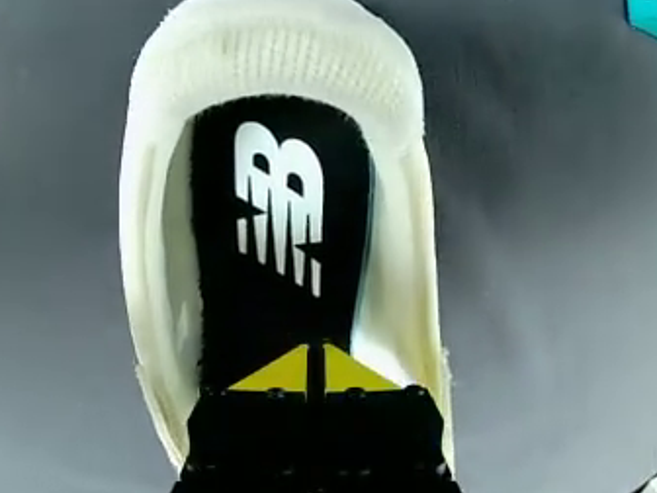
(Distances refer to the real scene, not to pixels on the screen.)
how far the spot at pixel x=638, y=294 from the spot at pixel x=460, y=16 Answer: Roughly 25.1 cm.
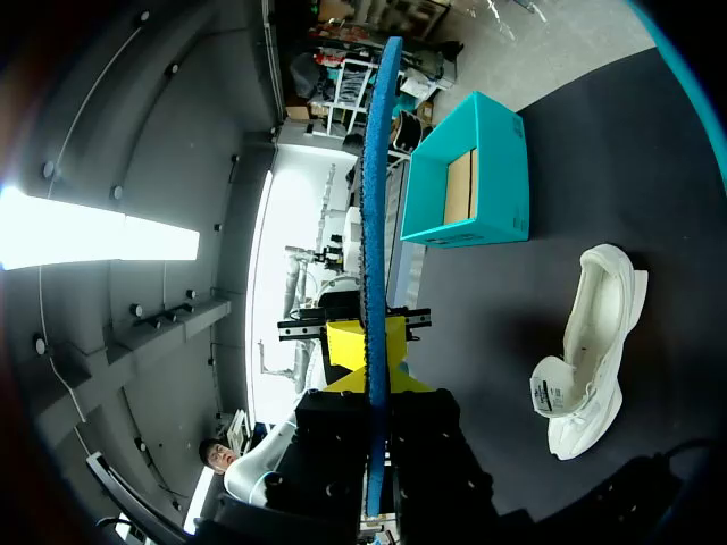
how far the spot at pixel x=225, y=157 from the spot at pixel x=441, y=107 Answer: Roughly 386.5 cm.
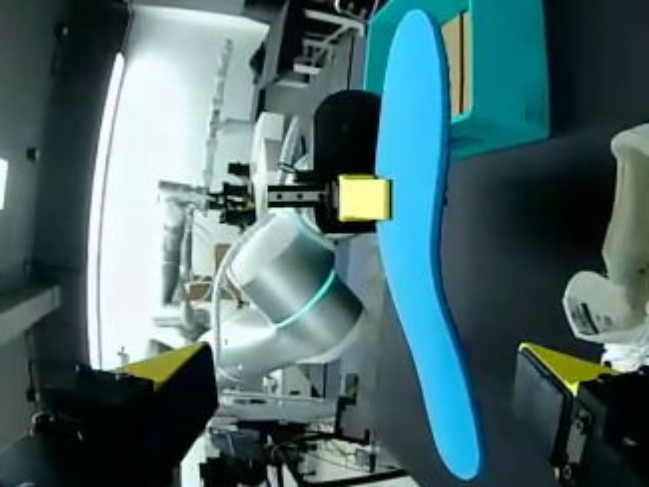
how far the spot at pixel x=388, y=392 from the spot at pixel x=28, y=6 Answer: Roughly 450.2 cm.
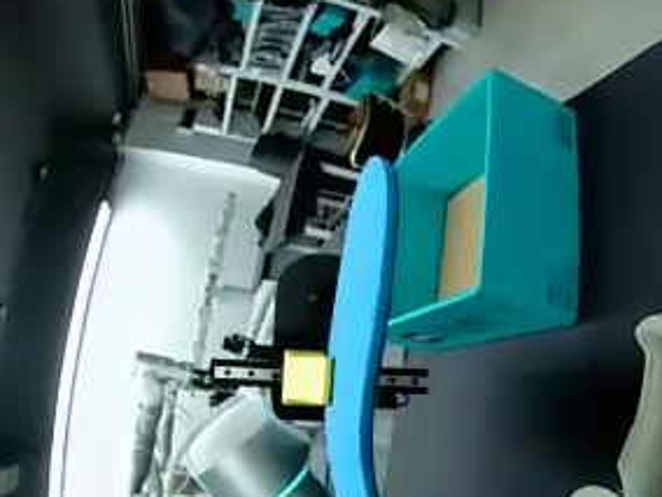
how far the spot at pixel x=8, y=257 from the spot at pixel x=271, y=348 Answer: Roughly 502.1 cm.
